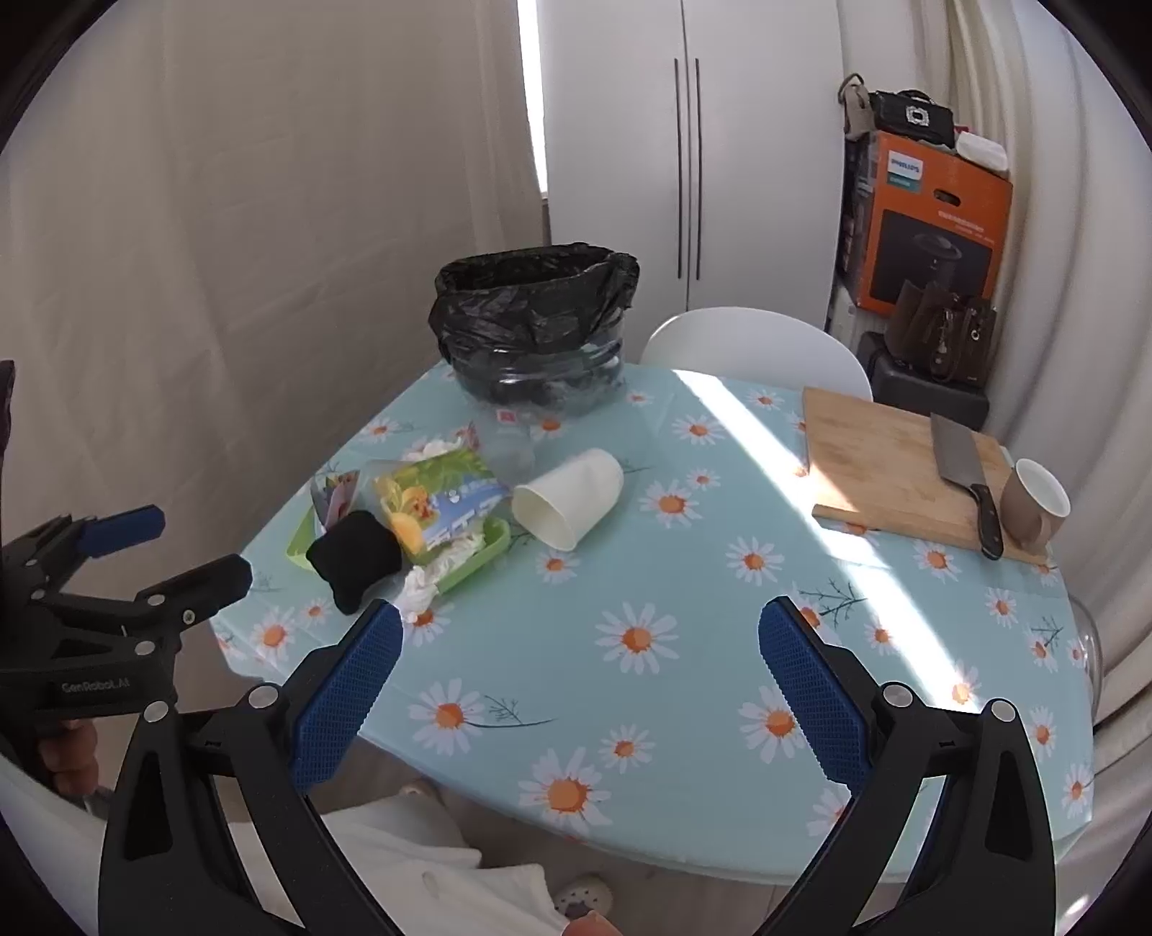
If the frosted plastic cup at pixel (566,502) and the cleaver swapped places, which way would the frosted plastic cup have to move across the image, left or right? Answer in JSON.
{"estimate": "right"}

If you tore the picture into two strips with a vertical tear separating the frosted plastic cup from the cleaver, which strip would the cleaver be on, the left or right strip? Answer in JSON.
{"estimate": "right"}

